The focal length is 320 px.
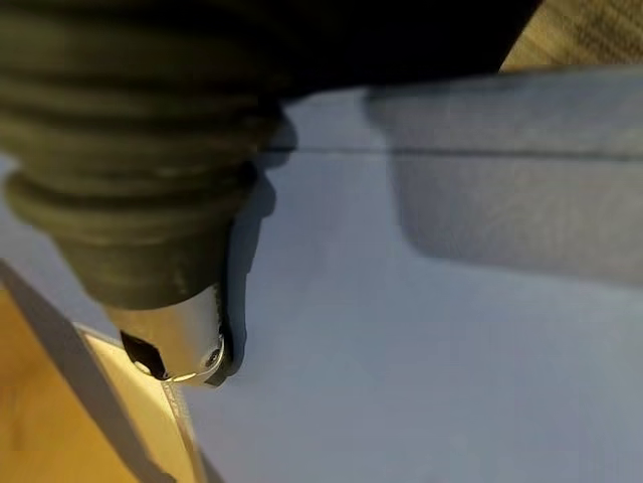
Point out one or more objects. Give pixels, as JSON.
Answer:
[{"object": "blue cover", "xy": [433, 362]}]

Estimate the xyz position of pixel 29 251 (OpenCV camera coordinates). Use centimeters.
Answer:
(-11.6, -0.2, 13.5)

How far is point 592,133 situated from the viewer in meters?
0.042

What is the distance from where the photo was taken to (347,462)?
107 millimetres

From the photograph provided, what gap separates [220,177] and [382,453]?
0.090 m

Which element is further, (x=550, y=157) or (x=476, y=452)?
(x=476, y=452)

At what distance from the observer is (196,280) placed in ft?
0.252

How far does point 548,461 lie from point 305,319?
62 mm

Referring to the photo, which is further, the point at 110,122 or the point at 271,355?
the point at 271,355

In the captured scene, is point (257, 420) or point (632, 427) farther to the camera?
point (257, 420)

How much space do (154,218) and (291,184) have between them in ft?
0.092

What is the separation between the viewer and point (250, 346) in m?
0.101

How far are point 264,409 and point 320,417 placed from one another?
2.5 cm

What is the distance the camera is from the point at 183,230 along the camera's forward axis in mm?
65

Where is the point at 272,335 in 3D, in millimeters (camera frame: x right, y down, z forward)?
(-10, 23, 94)

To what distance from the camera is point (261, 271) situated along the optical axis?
0.085 m

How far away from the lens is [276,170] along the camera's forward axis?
68 mm

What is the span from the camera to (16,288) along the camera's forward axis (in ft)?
0.534
